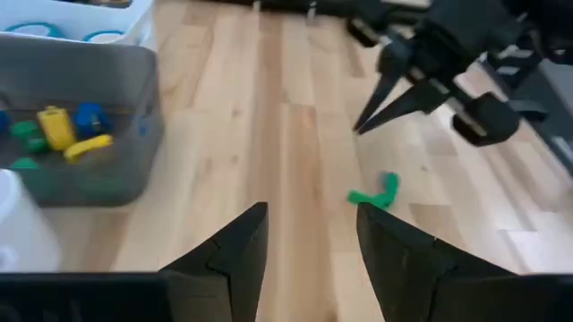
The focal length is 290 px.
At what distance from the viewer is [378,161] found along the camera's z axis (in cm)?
33.3

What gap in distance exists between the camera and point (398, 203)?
0.975 ft

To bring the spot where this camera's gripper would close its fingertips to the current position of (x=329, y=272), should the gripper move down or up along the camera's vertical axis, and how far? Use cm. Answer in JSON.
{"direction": "down", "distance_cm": 7.1}

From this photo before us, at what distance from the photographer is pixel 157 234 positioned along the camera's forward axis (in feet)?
0.795

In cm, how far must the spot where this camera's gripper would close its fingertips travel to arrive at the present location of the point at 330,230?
16.6

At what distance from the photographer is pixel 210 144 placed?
31.7 centimetres

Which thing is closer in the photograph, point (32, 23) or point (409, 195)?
point (409, 195)

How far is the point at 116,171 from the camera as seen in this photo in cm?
23.5

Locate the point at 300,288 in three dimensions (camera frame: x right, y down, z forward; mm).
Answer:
(9, 99, 229)

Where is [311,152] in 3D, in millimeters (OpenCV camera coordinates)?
(26, -13, 328)

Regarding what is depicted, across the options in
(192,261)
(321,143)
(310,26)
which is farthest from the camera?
(310,26)

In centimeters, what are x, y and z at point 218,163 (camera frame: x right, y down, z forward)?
(-7.3, -0.1, 30.1)

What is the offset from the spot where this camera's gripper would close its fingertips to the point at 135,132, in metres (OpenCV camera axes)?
(-0.131, -0.043, 0.118)

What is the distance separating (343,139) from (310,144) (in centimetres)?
4.4

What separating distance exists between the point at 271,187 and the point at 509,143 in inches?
13.13

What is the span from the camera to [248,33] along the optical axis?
49.1 cm

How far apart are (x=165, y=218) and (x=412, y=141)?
29.6 centimetres

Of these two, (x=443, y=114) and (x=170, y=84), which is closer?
(x=170, y=84)

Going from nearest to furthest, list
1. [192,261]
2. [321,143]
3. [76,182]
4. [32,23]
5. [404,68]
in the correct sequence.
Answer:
[192,261] < [76,182] < [404,68] < [321,143] < [32,23]

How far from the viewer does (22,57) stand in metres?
0.284

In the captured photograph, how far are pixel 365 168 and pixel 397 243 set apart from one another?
0.836ft

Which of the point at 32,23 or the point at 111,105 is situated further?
the point at 32,23

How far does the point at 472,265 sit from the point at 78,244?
0.881 feet

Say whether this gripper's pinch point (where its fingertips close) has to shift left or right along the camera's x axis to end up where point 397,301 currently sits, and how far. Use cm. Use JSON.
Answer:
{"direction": "right", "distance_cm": 1.9}

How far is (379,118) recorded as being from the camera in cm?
27.5

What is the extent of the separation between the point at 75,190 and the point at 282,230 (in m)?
0.176

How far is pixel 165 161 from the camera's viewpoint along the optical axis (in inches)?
11.56
